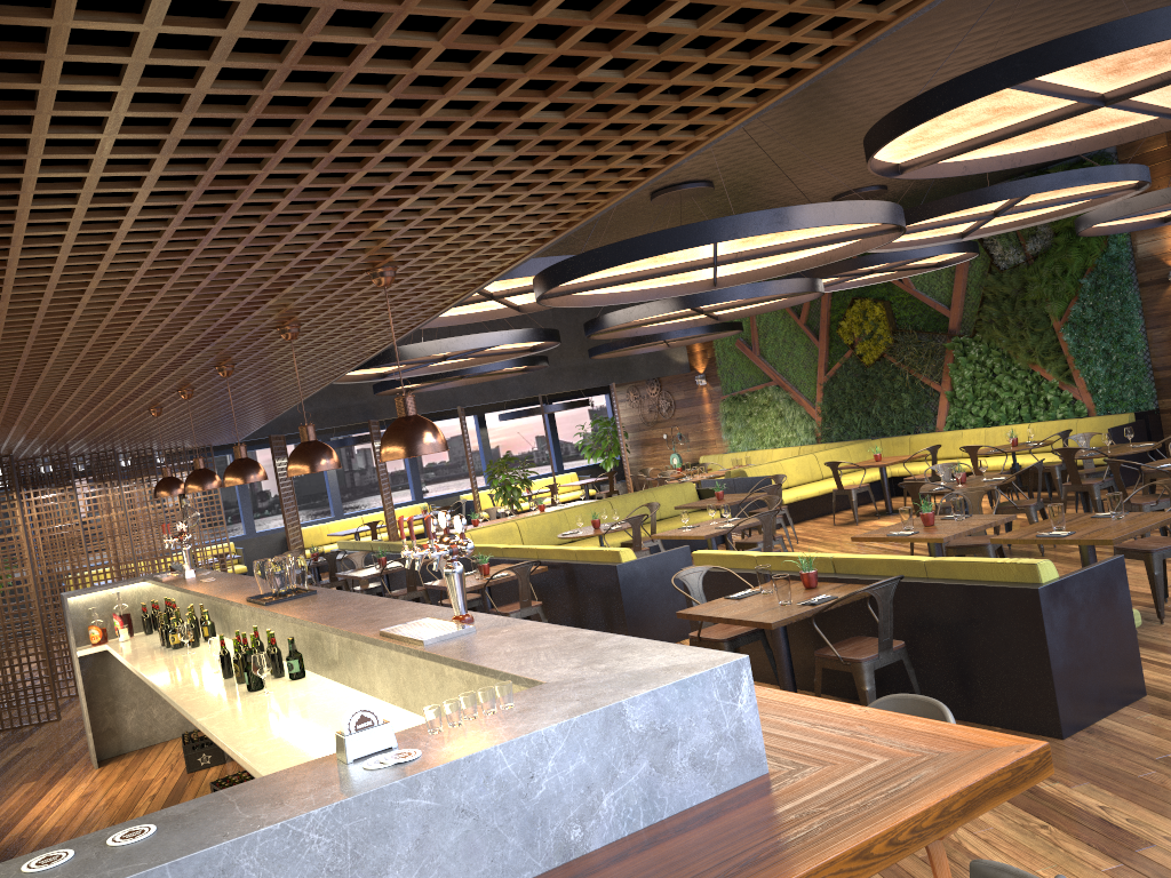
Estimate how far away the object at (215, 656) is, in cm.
608.5
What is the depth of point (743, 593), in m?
6.577
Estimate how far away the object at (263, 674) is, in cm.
526.3
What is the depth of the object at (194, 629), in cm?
719.5
